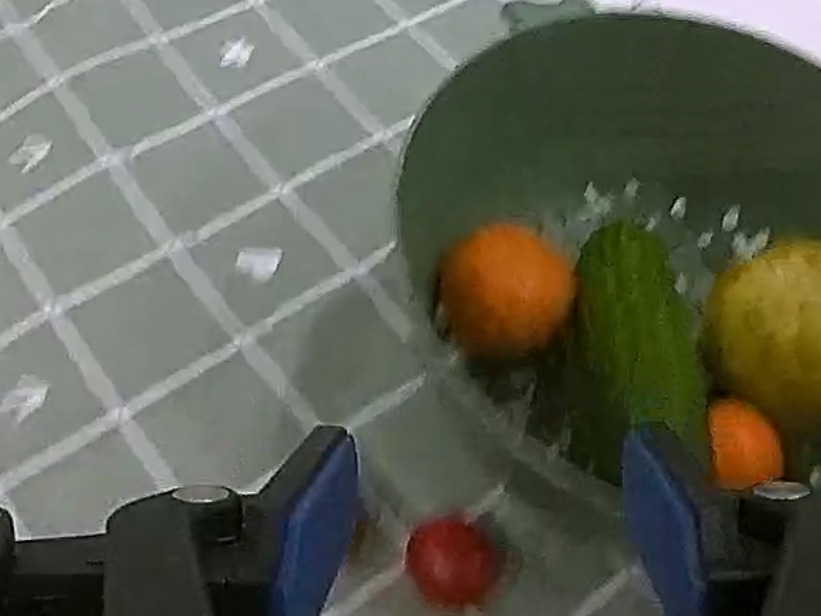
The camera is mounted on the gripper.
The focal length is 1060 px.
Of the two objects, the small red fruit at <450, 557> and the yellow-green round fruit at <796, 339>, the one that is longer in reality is the yellow-green round fruit.
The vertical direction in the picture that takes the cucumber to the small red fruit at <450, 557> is down.
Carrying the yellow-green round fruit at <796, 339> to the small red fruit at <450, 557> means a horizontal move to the left in the frame.
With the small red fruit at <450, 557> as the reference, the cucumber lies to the right in the picture.
